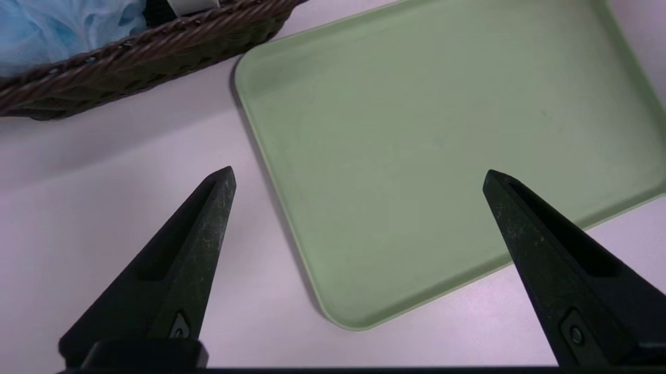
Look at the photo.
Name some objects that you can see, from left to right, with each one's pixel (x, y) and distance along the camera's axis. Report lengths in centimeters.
brown wicker basket: [181, 47], 22.0 cm
green rectangular tray: [378, 133], 31.4 cm

